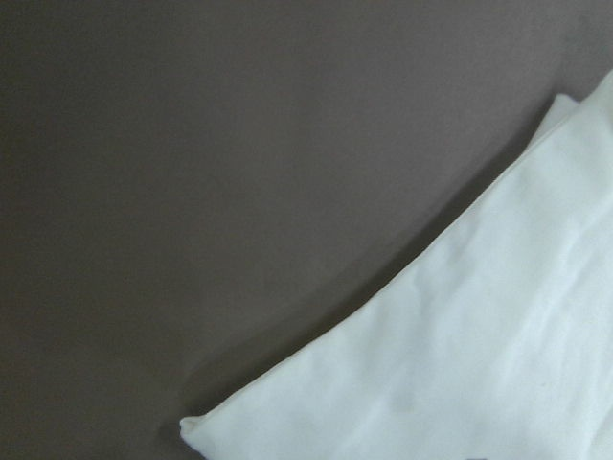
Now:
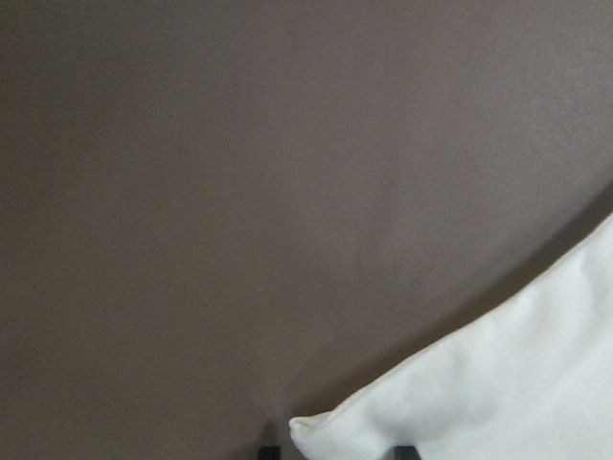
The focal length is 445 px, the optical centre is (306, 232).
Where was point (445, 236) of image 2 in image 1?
[314, 258]
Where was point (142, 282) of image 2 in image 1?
[49, 316]
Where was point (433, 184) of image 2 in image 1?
[301, 215]
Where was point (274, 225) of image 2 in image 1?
[164, 260]
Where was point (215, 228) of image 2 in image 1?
[111, 266]
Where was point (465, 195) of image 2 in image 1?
[330, 222]
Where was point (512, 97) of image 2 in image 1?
[367, 136]
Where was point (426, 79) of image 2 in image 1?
[291, 125]
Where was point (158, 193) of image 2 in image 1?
[59, 238]
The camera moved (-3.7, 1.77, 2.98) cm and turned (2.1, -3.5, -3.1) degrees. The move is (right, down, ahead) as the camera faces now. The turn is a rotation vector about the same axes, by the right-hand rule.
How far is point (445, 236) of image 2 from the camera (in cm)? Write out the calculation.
Same point in image 1: (314, 258)
Lens distortion: small
Corrected for the turn = (314, 258) rotated by (-2.1, 3.5, 3.1) degrees = (339, 276)
Parallax in x = 339 - 445 = -106 px
Pixels from centre = 339 - 306 = 33 px
Depth = (focal length * move right - pixels from centre * move ahead) / parallax = (445 * (-3.7) - 33 * 2.98) / (-106) = (-1646.5 - 98.34) / (-106) = -1744.84 / (-106) = 16.5 cm
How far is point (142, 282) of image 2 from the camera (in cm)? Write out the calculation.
Same point in image 1: (49, 316)
Lens distortion: small
Corrected for the turn = (49, 316) rotated by (-2.1, 3.5, 3.1) degrees = (78, 317)
Parallax in x = 78 - 142 = -64 px
Pixels from centre = 78 - 306 = -228 px
Depth = (focal length * move right - pixels from centre * move ahead) / parallax = (445 * (-3.7) - (-228) * 2.98) / (-64) = (-1646.5 - (-679.44)) / (-64) = -967.06 / (-64) = 15.1 cm
